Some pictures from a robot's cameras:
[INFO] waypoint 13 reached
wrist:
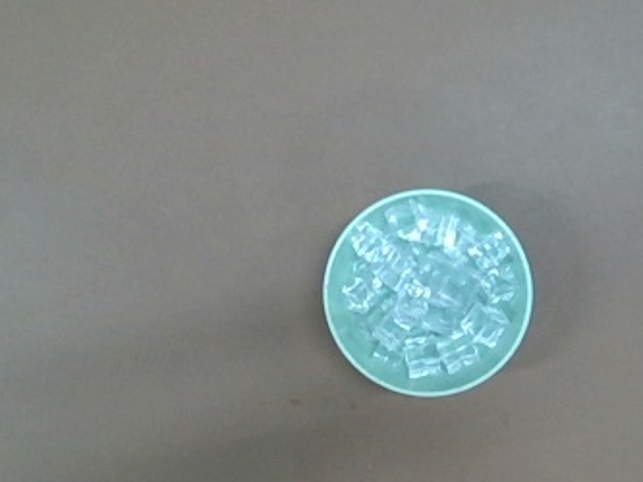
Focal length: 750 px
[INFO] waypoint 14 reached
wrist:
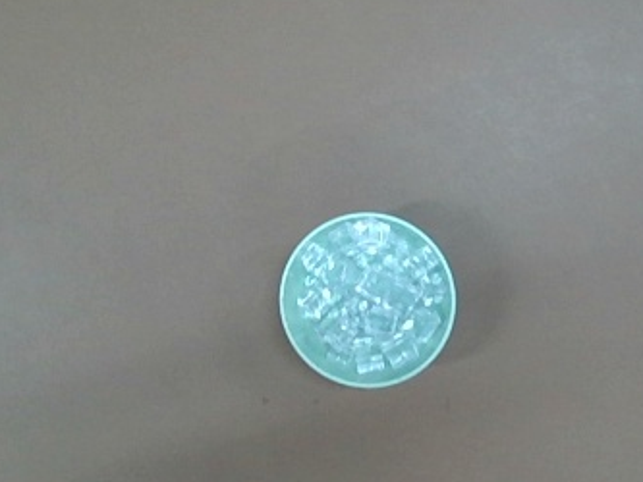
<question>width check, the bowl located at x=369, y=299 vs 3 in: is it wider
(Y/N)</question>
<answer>Y</answer>
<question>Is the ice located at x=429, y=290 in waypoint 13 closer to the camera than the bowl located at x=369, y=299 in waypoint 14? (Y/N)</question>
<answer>Y</answer>
